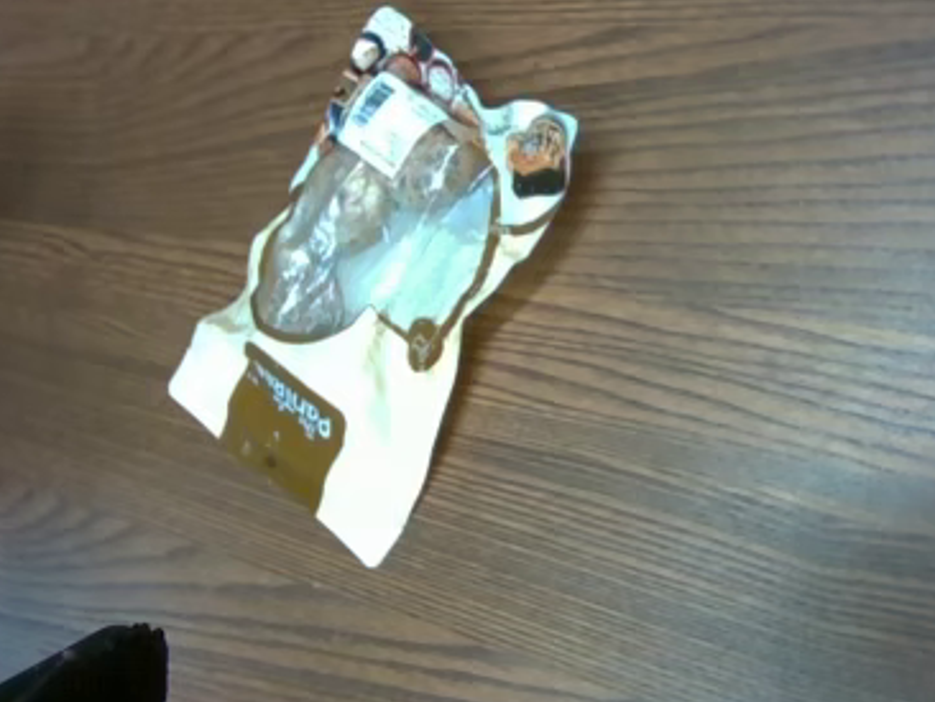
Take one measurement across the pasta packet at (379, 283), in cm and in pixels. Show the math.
Actual size ≈ 21.0 cm
Edge pixels: (271, 478), (480, 104)
Size in the image = sqrt((480 - 271)^2 + (478 - 104)^2) = 428 px
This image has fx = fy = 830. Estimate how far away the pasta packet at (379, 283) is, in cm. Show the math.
Depth = focal length * actual size / size in the image = 830 * 21.0 / 428 = 40.7 cm
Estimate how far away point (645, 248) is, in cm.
35.6
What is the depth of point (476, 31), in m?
0.40
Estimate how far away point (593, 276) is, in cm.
36.5
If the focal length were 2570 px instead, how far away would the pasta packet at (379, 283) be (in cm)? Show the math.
Depth = focal length * actual size / size in the image = 2570 * 21.0 / 428 = 126.1 cm
